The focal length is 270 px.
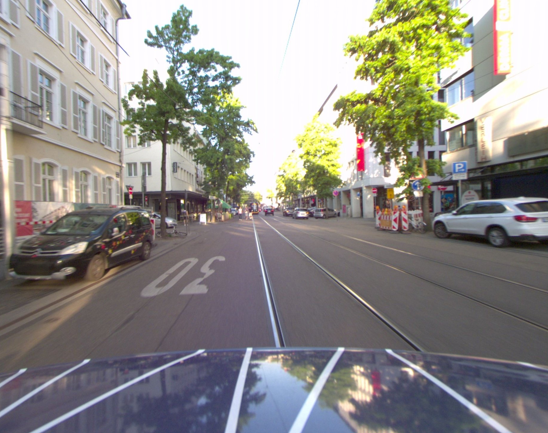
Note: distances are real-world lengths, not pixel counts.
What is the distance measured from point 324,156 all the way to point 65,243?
3362 cm

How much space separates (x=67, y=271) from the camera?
5357 mm

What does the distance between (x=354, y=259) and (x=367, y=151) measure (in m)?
26.3

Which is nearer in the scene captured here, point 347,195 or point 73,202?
point 73,202

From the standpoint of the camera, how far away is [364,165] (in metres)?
32.5

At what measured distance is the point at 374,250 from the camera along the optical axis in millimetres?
10434

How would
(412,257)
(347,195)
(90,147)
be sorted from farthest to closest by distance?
1. (347,195)
2. (90,147)
3. (412,257)

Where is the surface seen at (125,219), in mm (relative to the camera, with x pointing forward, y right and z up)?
(7768, -4497, -93)

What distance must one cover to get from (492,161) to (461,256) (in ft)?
35.0

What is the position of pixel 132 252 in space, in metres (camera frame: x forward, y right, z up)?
(7.78, -4.28, -1.09)

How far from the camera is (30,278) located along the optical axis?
5.12 m

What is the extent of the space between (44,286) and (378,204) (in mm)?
37894

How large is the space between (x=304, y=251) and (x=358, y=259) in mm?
2362

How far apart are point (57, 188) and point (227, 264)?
33.1 feet

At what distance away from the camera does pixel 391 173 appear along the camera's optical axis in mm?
31911

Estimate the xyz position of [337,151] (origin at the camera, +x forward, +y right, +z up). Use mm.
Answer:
(36470, 8073, 8594)

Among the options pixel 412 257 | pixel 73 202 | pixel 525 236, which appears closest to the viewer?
pixel 412 257

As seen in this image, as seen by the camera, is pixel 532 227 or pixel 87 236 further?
pixel 532 227

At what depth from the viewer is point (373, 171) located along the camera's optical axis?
3170 centimetres

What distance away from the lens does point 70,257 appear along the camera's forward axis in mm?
5605

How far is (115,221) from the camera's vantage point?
717 cm

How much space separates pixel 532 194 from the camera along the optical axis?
49.4 feet

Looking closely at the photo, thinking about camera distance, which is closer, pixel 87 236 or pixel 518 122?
pixel 87 236
